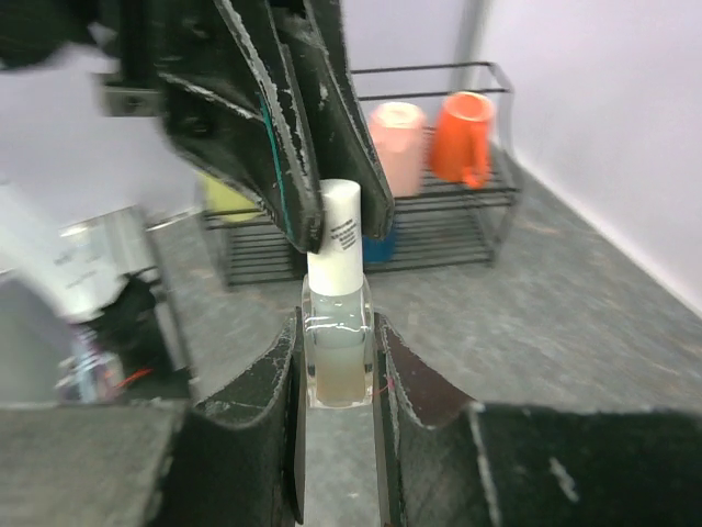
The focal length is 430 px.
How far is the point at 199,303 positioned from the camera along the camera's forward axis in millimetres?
656

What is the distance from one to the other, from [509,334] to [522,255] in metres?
0.161

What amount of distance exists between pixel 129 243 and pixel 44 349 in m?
0.210

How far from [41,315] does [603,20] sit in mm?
963

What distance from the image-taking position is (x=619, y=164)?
27.64 inches

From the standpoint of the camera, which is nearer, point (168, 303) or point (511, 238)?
point (168, 303)

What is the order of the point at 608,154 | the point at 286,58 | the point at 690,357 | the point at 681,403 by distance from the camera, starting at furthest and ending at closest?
the point at 608,154
the point at 690,357
the point at 681,403
the point at 286,58

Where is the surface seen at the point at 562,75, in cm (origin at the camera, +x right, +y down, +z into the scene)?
(37.0, -32.8, 73.8)

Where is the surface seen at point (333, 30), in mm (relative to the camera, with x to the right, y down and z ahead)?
(-4, -69, 125)

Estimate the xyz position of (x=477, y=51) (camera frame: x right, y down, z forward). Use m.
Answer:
(0.267, -0.443, 0.885)

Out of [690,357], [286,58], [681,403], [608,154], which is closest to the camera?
[286,58]

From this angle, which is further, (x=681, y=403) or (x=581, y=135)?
(x=581, y=135)

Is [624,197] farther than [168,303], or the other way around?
[624,197]

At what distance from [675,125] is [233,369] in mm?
715

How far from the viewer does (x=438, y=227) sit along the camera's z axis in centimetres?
75.3

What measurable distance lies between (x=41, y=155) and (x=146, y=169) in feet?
0.499

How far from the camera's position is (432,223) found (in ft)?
2.496

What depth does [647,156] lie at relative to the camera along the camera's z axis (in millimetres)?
657

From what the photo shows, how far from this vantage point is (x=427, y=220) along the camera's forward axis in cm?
76.5

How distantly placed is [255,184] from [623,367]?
2.088 ft

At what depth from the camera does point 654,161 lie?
2.136ft

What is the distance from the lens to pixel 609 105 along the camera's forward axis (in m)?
0.683

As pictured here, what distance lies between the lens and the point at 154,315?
0.583m
